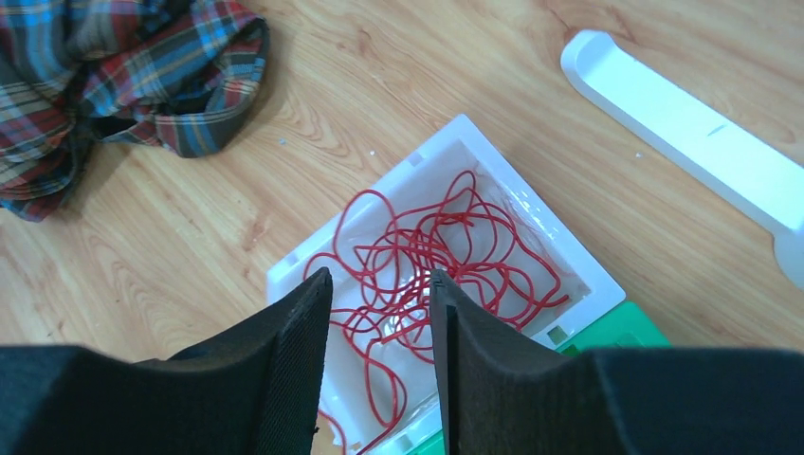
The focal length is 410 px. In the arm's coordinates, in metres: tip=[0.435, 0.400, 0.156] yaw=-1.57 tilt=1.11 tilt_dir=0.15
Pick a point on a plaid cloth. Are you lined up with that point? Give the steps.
Plaid cloth: at (135, 71)
Going straight down, the gripper lands at: (447, 296)
Error right in the image ≈ -0.239 m
Error up in the image ≈ 0.177 m
Image right, in the arm's axes = (cos(yaw), sin(yaw)) = (cos(-1.57), sin(-1.57)) = (0.001, -1.000)
Image up, in the arm's axes = (-sin(yaw), cos(yaw)) = (1.000, 0.001)
Move = error right · image right + error up · image up = -0.239 · (0.001, -1.000) + 0.177 · (1.000, 0.001) = (0.177, 0.239) m
New position = tip + move = (0.435, 0.400) + (0.177, 0.239) = (0.612, 0.639) m
Length of the move = √(0.177² + 0.239²) = 0.297 m
Lined up (within 0.02 m)? 0.297 ≥ 0.02, so no
